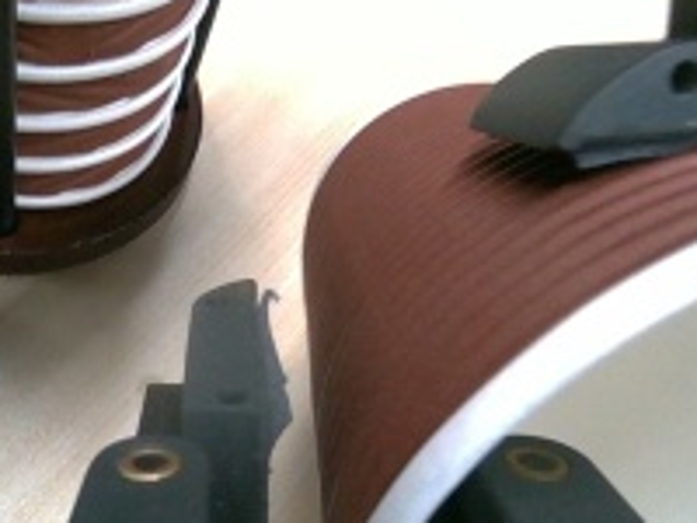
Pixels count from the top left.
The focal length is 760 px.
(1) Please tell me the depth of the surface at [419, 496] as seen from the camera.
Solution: 6.7 cm
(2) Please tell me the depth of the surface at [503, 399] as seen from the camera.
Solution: 6.5 cm
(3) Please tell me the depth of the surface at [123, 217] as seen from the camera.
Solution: 18.7 cm
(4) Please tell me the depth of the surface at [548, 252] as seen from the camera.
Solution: 7.2 cm
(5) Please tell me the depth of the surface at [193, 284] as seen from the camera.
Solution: 19.8 cm
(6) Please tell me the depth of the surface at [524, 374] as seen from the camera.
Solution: 6.5 cm
